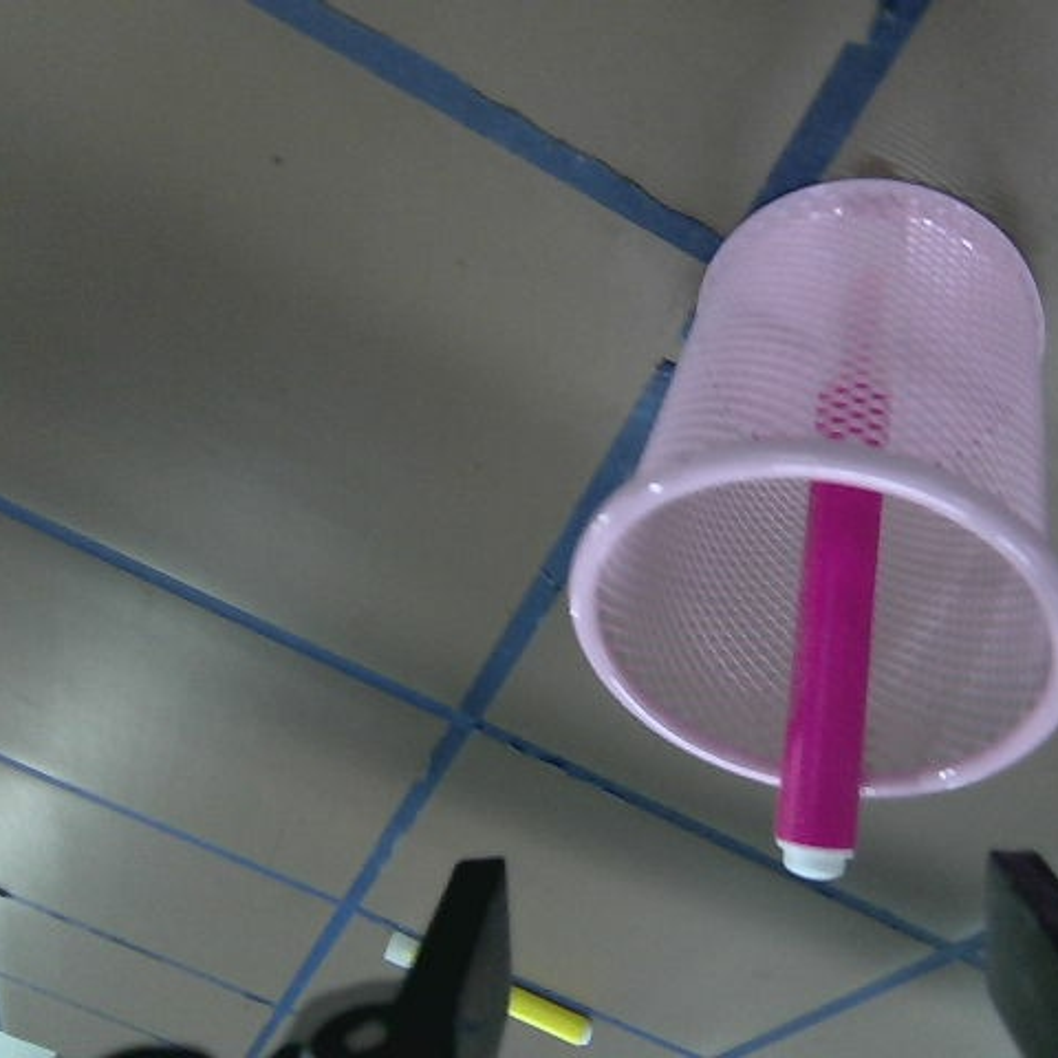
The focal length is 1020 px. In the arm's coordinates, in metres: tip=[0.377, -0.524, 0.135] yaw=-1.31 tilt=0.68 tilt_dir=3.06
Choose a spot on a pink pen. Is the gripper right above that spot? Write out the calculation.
Pink pen: pixel (838, 664)
Going straight down, the gripper lands at: (782, 734)
Offset right in the image ≈ 0.007 m
Offset up in the image ≈ 0.008 m
Image right, in the arm's axes = (cos(yaw), sin(yaw)) = (cos(-1.31), sin(-1.31)) = (0.258, -0.966)
Image up, in the arm's axes = (-sin(yaw), cos(yaw)) = (0.966, 0.258)
Move = offset right × image right + offset up × image up = 0.007 × (0.258, -0.966) + 0.008 × (0.966, 0.258) = (0.010, -0.005) m
New position = tip + move = (0.377, -0.524) + (0.010, -0.005) = (0.387, -0.529) m
Distance to move = √(0.010² + (-0.005)²) = 0.011 m
Lined up (within 0.02 m)? 0.011 < 0.02, so yes
